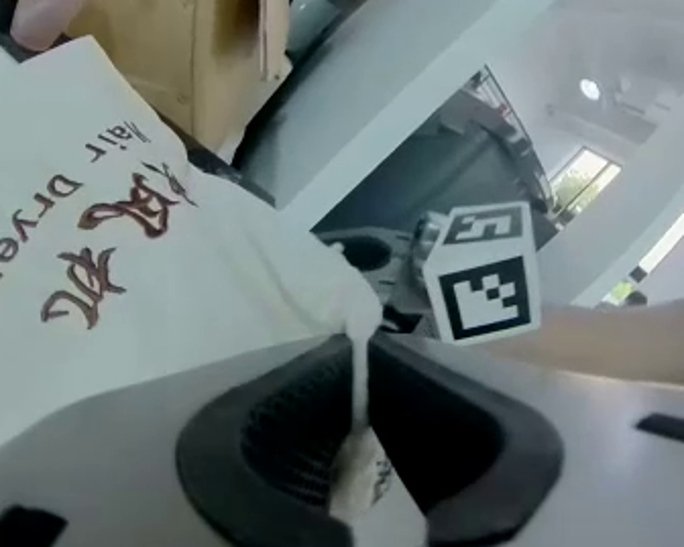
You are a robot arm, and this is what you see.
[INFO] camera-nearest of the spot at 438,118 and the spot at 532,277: spot at 532,277
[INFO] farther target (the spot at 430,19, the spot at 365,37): spot at 365,37
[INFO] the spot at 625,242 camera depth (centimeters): 80.6
